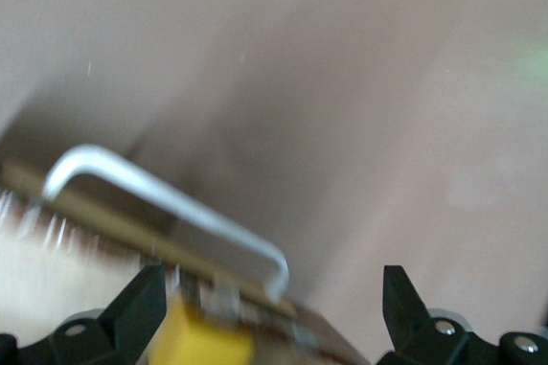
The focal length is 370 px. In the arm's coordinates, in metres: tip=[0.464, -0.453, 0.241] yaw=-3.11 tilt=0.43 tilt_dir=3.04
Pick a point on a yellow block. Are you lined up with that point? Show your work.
Yellow block: pixel (188, 340)
Spot straight below the gripper: (192, 169)
Error right in the picture ≈ -0.032 m
Error up in the picture ≈ -0.067 m
Picture right, in the arm's axes = (cos(yaw), sin(yaw)) = (cos(-3.11), sin(-3.11)) = (-1.000, -0.032)
Picture up, in the arm's axes = (-sin(yaw), cos(yaw)) = (0.032, -1.000)
Move = error right × picture right + error up × picture up = -0.032 × (-1.000, -0.032) + (-0.067) × (0.032, -1.000) = (0.030, 0.068) m
Goal = tip + move = (0.464, -0.453) + (0.030, 0.068) = (0.494, -0.385) m
Distance to move = √(0.030² + 0.068²) = 0.074 m
Lined up (within 0.02 m)? 0.074 ≥ 0.02, so no
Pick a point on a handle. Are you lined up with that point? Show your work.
Handle: pixel (90, 159)
Spot straight below the gripper: (192, 169)
Error right in the picture ≈ -0.086 m
Error up in the picture ≈ 0.030 m
Picture right, in the arm's axes = (cos(yaw), sin(yaw)) = (cos(-3.11), sin(-3.11)) = (-1.000, -0.032)
Picture up, in the arm's axes = (-sin(yaw), cos(yaw)) = (0.032, -1.000)
Move = error right × picture right + error up × picture up = -0.086 × (-1.000, -0.032) + 0.030 × (0.032, -1.000) = (0.087, -0.027) m
Goal = tip + move = (0.464, -0.453) + (0.087, -0.027) = (0.551, -0.480) m
Distance to move = √(0.087² + (-0.027)²) = 0.091 m
Lined up (within 0.02 m)? 0.091 ≥ 0.02, so no
